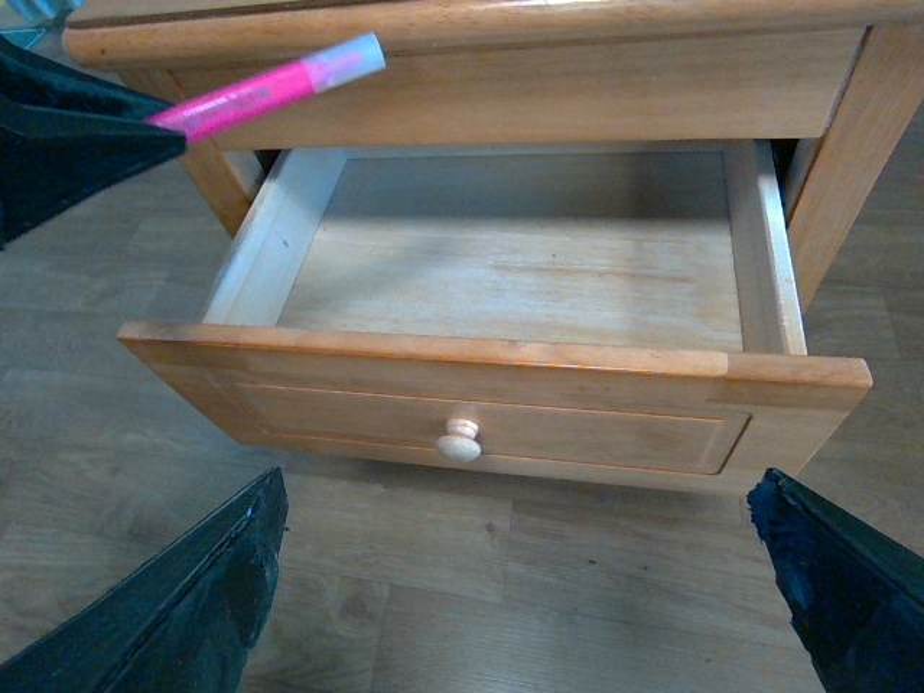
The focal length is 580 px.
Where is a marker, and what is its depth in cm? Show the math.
Location: (262, 94)
Opposite edges: (171, 129), (381, 49)
Size in pixels = √((381 - 171)² + (129 - 49)²) = 225 px
Physical size ≈ 8.5 cm
Depth = focal length · physical size / size in pixels = 580 · 8.5 / 225 = 21.9 cm
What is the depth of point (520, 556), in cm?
60.8
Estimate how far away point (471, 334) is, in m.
0.406
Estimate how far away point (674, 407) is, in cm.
27.0
